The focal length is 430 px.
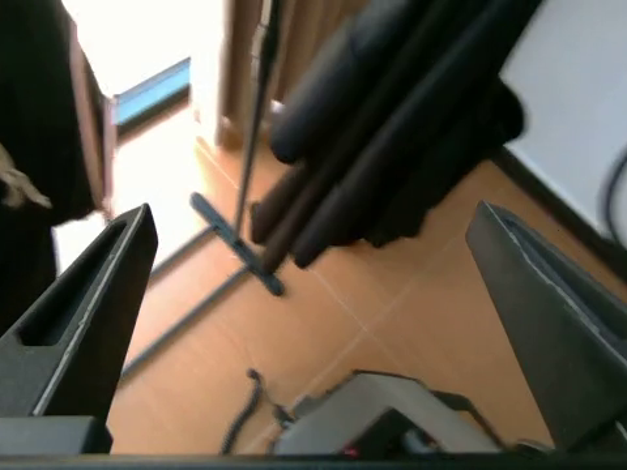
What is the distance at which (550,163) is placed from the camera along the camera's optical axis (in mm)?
1512

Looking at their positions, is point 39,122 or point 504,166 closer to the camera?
point 39,122

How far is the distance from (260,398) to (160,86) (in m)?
1.111

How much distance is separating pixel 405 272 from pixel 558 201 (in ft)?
2.110

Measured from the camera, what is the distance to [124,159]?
1364mm

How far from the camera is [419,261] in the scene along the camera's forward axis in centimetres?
145.7

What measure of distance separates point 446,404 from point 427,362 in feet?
0.899

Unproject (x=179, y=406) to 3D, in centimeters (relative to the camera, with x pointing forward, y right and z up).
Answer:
(111.0, -36.3, -46.4)

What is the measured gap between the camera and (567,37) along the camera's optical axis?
1230 millimetres

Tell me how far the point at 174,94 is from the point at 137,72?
14.4 cm

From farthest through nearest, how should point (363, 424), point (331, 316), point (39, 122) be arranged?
point (331, 316), point (363, 424), point (39, 122)

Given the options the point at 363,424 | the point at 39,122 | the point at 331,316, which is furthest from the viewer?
the point at 331,316

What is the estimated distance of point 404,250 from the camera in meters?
1.459

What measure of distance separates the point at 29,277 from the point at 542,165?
160.0cm

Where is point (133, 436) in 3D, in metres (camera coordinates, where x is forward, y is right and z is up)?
(1.054, -0.466, -0.524)

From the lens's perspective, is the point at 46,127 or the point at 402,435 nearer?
the point at 46,127

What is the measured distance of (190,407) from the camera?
111.5 centimetres

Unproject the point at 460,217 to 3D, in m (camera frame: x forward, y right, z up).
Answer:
(1.558, 0.524, 0.063)

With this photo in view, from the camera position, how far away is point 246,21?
99.1 cm

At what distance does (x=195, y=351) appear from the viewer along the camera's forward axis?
3.858 feet

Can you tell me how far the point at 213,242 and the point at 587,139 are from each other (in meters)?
1.207

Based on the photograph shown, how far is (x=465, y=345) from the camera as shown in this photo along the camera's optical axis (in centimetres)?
137.5

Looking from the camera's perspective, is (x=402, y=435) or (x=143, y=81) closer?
(x=402, y=435)
